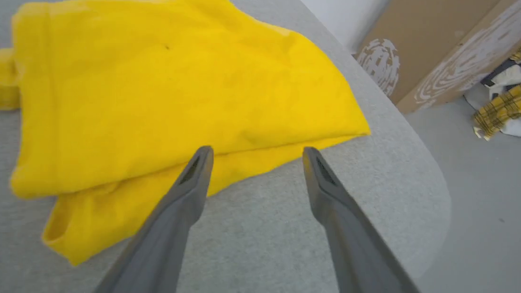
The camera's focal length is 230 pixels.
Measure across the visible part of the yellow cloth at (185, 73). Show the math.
True size: about 20.5 cm
Opposite edges: (20, 147), (286, 29)
Apparent size = sqrt((286 - 20)^2 + (147 - 29)^2) = 291 px
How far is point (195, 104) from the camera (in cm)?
15.0
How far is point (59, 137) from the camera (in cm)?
11.4
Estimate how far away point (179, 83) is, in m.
0.152
